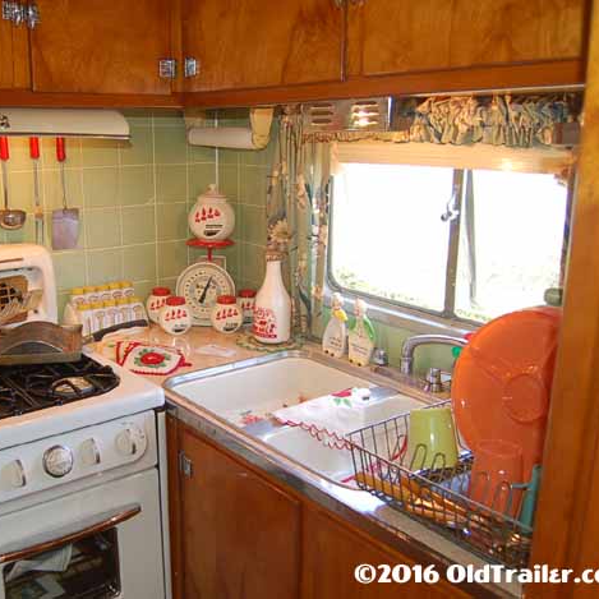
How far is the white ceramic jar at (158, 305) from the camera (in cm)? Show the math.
Edge pixels: (167, 287), (150, 320)
Real span ~ 12.5 cm
Apparent span = sqrt((167 - 150)**2 + (320 - 287)**2) = 37 px
Focal length ~ 710 px
Depth = focal length * real span / apparent span = 710 * 12.5 / 37 = 239.9 cm
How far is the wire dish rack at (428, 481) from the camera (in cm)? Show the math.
Edge pixels: (348, 436), (531, 539)
Real span ~ 35.0 cm
Apparent span = sqrt((531 - 348)**2 + (539 - 436)**2) = 210 px
Depth = focal length * real span / apparent span = 710 * 35.0 / 210 = 118.3 cm
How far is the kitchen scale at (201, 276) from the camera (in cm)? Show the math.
Edge pixels: (199, 239), (199, 325)
Real span ~ 28.8 cm
Apparent span = 325 - 239 = 86 px
Depth = focal length * real span / apparent span = 710 * 28.8 / 86 = 237.8 cm
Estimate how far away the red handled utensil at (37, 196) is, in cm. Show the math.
Edge pixels: (33, 136), (39, 243)
Real span ~ 33.0 cm
Apparent span = sqrt((39 - 33)**2 + (243 - 136)**2) = 107 px
Depth = focal length * real span / apparent span = 710 * 33.0 / 107 = 219.0 cm
